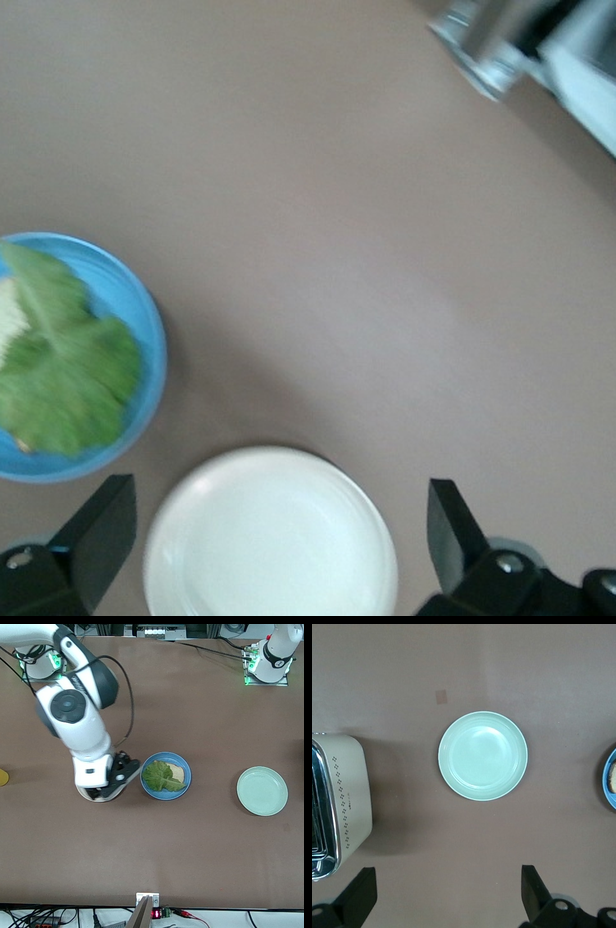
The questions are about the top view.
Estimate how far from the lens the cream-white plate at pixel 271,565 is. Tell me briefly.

0.414 meters from the camera.

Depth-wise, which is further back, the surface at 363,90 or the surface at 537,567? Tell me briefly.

The surface at 363,90 sits farther back.

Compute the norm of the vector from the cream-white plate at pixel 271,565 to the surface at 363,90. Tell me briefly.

Around 0.418 meters.

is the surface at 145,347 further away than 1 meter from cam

nope

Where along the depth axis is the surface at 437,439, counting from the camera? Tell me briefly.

That's 0.426 meters.

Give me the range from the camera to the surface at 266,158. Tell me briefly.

Roughly 0.436 meters from the viewpoint.

